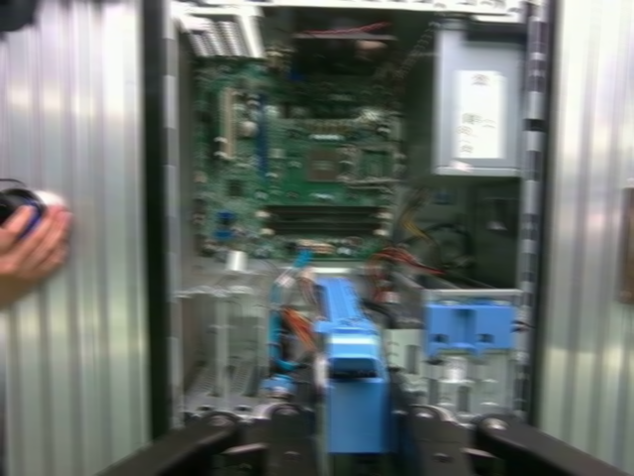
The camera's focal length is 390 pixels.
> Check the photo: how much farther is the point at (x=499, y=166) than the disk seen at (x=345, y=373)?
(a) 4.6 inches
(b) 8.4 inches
b
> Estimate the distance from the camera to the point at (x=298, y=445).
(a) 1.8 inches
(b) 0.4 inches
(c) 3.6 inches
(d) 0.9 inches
c
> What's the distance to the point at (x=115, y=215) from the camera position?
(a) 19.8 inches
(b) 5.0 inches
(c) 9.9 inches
a
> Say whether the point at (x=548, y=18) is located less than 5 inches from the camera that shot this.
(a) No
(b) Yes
a
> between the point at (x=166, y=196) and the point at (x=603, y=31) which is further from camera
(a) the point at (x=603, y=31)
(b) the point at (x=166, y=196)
a
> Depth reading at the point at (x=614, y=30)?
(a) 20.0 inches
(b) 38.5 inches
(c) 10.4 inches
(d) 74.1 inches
a
